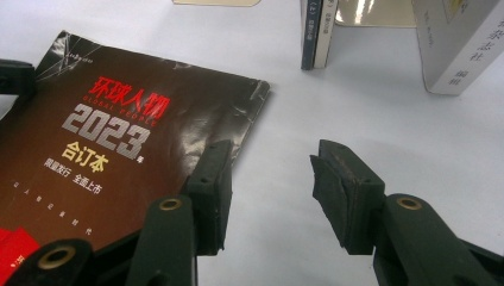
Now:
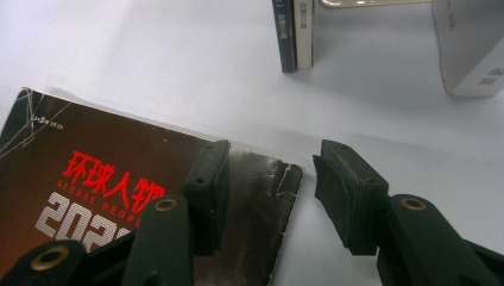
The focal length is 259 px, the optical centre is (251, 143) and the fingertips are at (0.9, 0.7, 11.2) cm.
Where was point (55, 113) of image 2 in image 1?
[87, 52]
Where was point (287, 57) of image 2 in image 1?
[307, 56]
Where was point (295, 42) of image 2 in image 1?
[316, 43]
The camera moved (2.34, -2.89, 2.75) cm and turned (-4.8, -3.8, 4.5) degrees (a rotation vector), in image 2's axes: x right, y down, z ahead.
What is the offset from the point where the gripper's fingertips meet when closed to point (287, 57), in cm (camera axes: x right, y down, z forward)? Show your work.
Same point in image 1: (307, 56)
Lens distortion: small
Corrected for the turn = (307, 56) rotated by (4.8, 3.8, -4.5) degrees = (319, 24)
Parallax in y = 24 − 57 = -33 px
Pixels from centre = 24 − 143 = -119 px
Depth = (focal length × move down − pixels from centre × move ahead) / parallax = (259 × (-2.89) − (-119) × 2.75) / (-33) = (-748.51 − (-327.25)) / (-33) = -421.26 / (-33) = 12.8 cm
Right of the camera = (x − centre x) × depth / focal length = (287 − 251) × 12.8 / 259 = 1.8 cm
Down from the camera = (y − centre y) × depth / focal length = (57 − 143) × 12.8 / 259 = -4.3 cm
Offset = (right, down, depth) − fingertips = (1.8, -4.3, 12.8) − (0.9, 0.7, 11.2) = (0.9, -5.0, 1.6) cm
Between the fingers? no
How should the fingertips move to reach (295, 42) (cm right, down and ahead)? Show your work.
Same point in image 1: (316, 43)
Lens distortion: small
Corrected for the turn = (316, 43) rotated by (4.8, 3.8, -4.5) degrees = (328, 9)
Parallax in x = 328 − 295 = 33 px
Pixels from centre = 328 − 251 = 77 px
Depth = (focal length × move right − pixels from centre × move ahead) / parallax = (259 × 2.34 − 77 × 2.75) / 33 = (606.06 − 211.75) / 33 = 394.31 / 33 = 11.9 cm
Right of the camera = (x − centre x) × depth / focal length = (295 − 251) × 11.9 / 259 = 2.0 cm
Down from the camera = (y − centre y) × depth / focal length = (42 − 143) × 11.9 / 259 = -4.6 cm
Offset = (right, down, depth) − fingertips = (2.0, -4.6, 11.9) − (0.9, 0.7, 11.2) = (1.1, -5.3, 0.7) cm
Between the fingers? no
